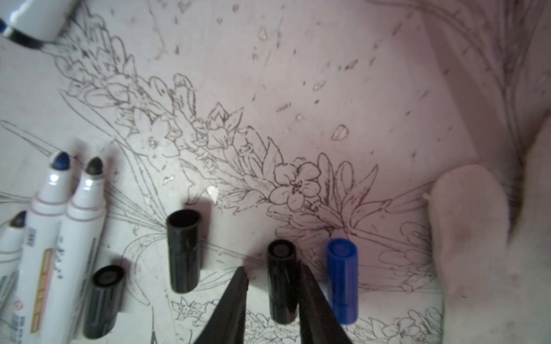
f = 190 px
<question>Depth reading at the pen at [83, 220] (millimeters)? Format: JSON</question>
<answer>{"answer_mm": 80}</answer>
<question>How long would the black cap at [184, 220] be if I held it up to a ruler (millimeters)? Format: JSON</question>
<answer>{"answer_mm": 35}</answer>
